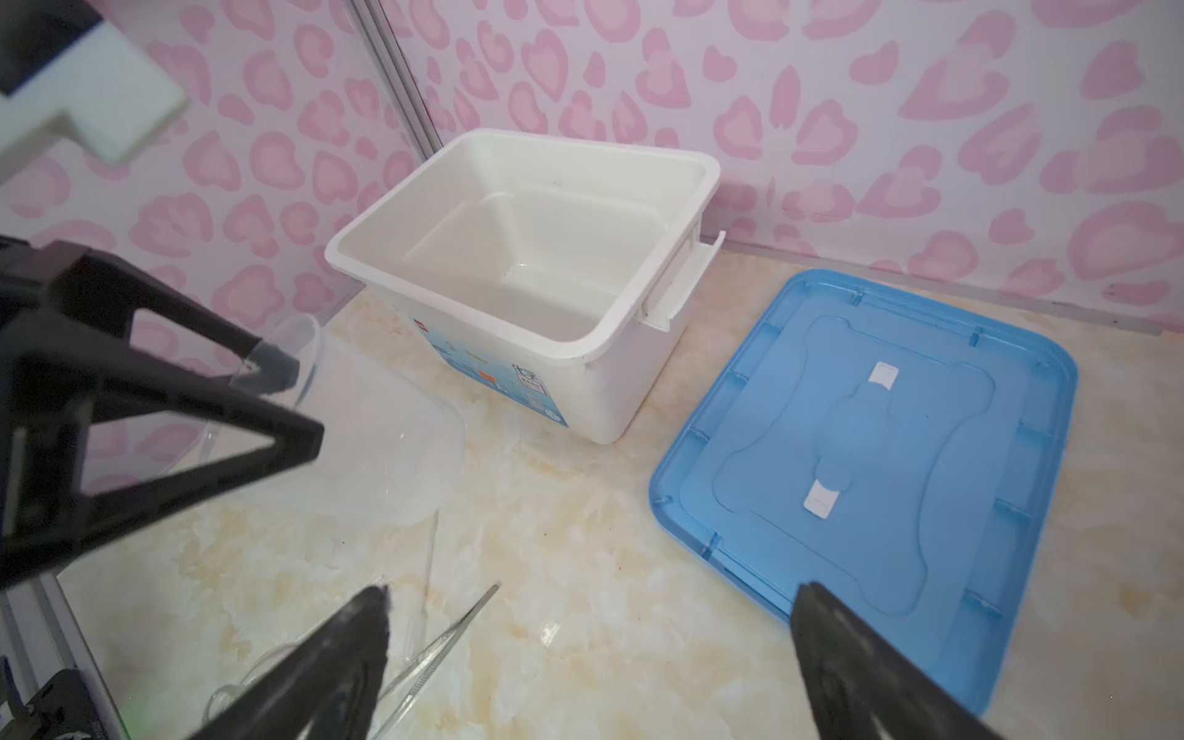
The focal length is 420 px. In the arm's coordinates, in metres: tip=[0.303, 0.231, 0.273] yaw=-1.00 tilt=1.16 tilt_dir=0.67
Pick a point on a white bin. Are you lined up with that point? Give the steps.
White bin: pixel (609, 396)
Spot straight below the gripper: (664, 689)
Offset right in the picture ≈ -0.017 m
Offset up in the picture ≈ 0.179 m
Picture right, in the arm's axes = (cos(yaw), sin(yaw)) = (cos(-1.00), sin(-1.00)) = (0.540, -0.841)
Picture up, in the arm's axes = (-sin(yaw), cos(yaw)) = (0.841, 0.540)
Move = offset right × picture right + offset up × picture up = -0.017 × (0.540, -0.841) + 0.179 × (0.841, 0.540) = (0.141, 0.111) m
Goal = tip + move = (0.303, 0.231) + (0.141, 0.111) = (0.444, 0.342) m
Distance to move = √(0.141² + 0.111²) = 0.179 m
Lined up (within 0.02 m)? 0.179 ≥ 0.02, so no
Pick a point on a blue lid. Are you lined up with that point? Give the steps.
Blue lid: pixel (898, 449)
Spot straight below the gripper: (664, 689)
Offset right in the picture ≈ 0.215 m
Offset up in the picture ≈ 0.150 m
Picture right, in the arm's axes = (cos(yaw), sin(yaw)) = (cos(-1.00), sin(-1.00)) = (0.540, -0.841)
Picture up, in the arm's axes = (-sin(yaw), cos(yaw)) = (0.841, 0.540)
Move = offset right × picture right + offset up × picture up = 0.215 × (0.540, -0.841) + 0.150 × (0.841, 0.540) = (0.242, -0.100) m
Goal = tip + move = (0.303, 0.231) + (0.242, -0.100) = (0.545, 0.131) m
Distance to move = √(0.242² + (-0.100)²) = 0.262 m
Lined up (within 0.02 m)? 0.262 ≥ 0.02, so no
